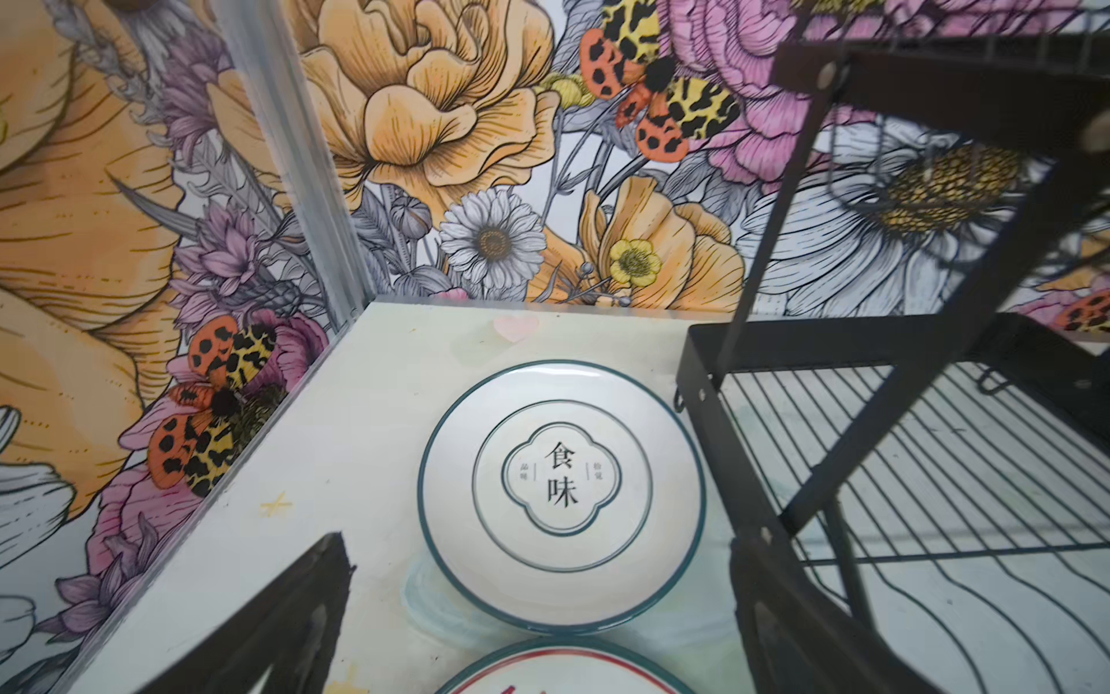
Query: If this photo were flipped top to bottom, which half would the yellow cross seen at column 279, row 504 appear in, left or right?
1: right
2: left
Result: 2
Query: Which half of the photo, right or left, would you crop off to keep the yellow cross?
1: left
2: right
Result: 2
